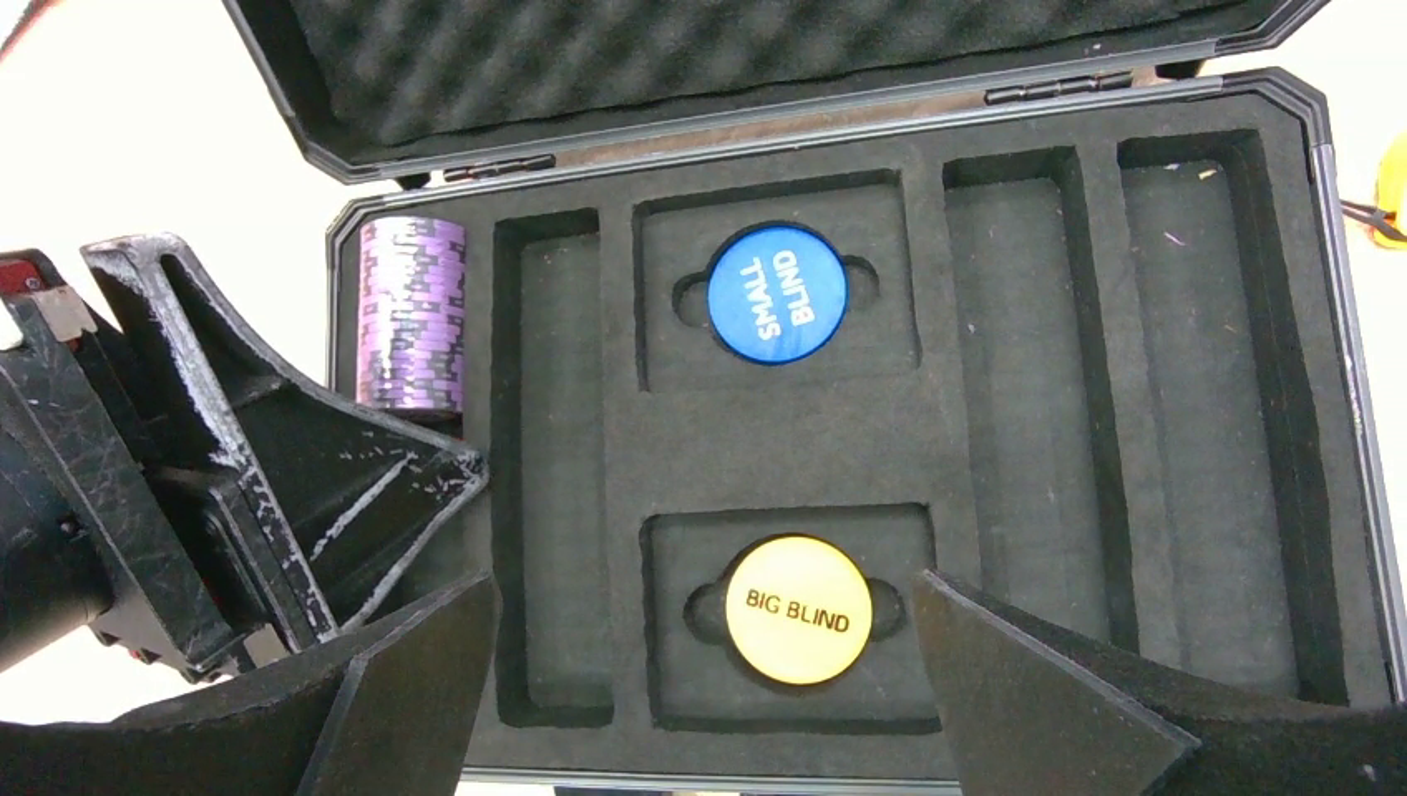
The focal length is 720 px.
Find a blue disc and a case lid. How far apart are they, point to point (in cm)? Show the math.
Blue disc: pixel (778, 291), depth: about 25.2 cm
Case lid: pixel (422, 87), depth: about 26.0 cm
Gap across the image: about 14.9 cm
Depth gap = 26.0 - 25.2 = 0.8 cm
Straight-line distance = sqrt(gap across the image^2 + depth gap^2) = sqrt(14.9^2 + 0.8^2) = 14.9 cm
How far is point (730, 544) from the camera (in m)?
0.240
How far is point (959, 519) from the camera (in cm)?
21.4
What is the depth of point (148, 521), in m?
0.146
